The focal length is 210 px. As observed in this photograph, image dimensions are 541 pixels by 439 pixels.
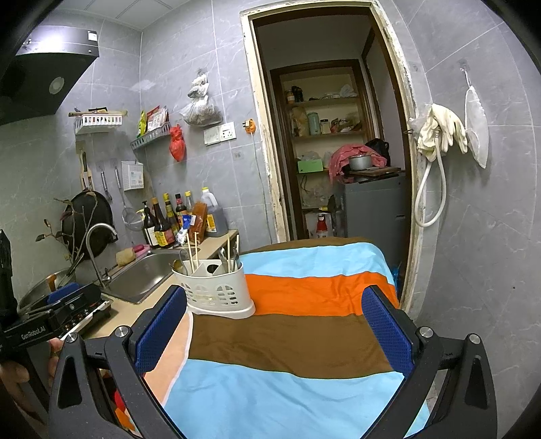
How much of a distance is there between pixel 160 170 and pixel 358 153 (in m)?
1.594

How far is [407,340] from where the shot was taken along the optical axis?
6.1cm

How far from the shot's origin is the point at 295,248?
2.341ft

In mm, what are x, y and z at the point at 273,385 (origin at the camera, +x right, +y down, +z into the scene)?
(3, 250, 260)

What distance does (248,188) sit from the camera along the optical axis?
3.292 ft

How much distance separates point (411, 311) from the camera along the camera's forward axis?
101.6 cm

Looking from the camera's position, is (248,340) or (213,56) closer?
(248,340)

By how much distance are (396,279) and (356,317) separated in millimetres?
1059

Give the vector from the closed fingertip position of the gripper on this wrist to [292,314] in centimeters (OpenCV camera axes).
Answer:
(4.5, 15.8, 30.9)

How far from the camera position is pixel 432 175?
73.8cm

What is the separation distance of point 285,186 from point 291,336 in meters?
0.871

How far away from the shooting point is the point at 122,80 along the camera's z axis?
0.771 meters

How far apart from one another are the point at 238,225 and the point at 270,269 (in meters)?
0.510

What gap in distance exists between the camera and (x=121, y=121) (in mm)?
741

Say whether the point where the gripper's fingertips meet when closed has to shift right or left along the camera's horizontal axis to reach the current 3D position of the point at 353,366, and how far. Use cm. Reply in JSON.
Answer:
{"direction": "right", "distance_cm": 13.3}

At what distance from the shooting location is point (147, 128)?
2.941ft

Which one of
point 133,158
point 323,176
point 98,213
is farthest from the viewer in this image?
point 323,176

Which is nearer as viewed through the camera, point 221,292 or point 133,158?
point 221,292

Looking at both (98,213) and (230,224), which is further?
(230,224)

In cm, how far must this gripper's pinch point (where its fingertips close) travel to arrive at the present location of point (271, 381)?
25.3

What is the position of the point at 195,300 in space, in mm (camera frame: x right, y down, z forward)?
(-185, 178, 460)

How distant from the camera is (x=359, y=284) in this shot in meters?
0.492

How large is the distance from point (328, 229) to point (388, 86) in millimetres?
1413

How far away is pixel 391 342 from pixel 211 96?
1132 millimetres

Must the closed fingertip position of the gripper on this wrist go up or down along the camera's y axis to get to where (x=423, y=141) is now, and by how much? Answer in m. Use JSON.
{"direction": "up", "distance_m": 0.374}

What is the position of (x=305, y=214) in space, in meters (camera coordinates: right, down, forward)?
(0.375, -0.152, 2.336)

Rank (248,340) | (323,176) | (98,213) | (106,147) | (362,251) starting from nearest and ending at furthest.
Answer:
(248,340)
(362,251)
(98,213)
(106,147)
(323,176)
